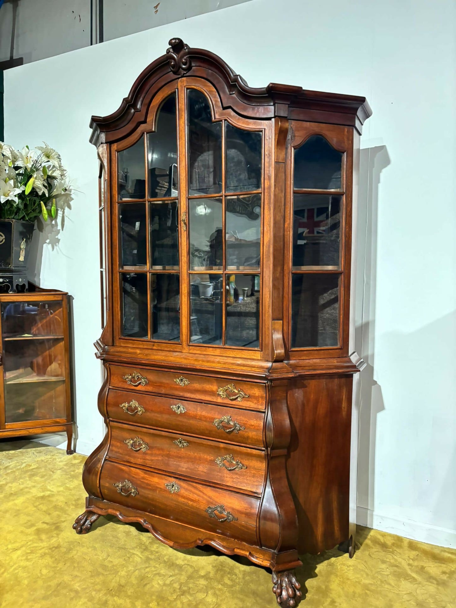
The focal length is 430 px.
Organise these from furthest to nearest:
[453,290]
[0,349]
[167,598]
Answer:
[0,349] → [453,290] → [167,598]

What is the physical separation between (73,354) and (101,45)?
6.54ft

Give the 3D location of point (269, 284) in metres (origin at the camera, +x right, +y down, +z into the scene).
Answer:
(0.16, -0.07, 1.67)

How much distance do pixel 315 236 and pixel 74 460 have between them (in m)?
2.16

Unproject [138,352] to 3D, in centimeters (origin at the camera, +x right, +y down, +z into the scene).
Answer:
(-40, 22, 193)

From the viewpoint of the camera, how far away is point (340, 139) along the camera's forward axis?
1.73 metres

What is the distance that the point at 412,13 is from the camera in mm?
1900

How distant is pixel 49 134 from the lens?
9.65ft

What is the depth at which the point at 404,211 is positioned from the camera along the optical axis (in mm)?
1989

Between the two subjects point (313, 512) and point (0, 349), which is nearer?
point (313, 512)

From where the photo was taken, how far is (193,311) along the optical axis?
72.5 inches

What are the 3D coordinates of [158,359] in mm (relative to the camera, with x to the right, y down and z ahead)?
(-298, 238, 1863)

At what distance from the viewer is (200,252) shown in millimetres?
1821

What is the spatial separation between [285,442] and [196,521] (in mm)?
523

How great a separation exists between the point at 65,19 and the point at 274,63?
5.42ft

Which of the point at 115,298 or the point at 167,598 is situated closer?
the point at 167,598

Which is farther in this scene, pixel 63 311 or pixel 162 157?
pixel 63 311

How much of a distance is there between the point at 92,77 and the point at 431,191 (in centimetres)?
215

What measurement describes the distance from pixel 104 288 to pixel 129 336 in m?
0.38

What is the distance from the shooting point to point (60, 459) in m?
2.83

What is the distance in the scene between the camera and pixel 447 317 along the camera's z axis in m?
1.94

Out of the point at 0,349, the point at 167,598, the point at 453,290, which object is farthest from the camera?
the point at 0,349

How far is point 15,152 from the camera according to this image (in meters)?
2.71
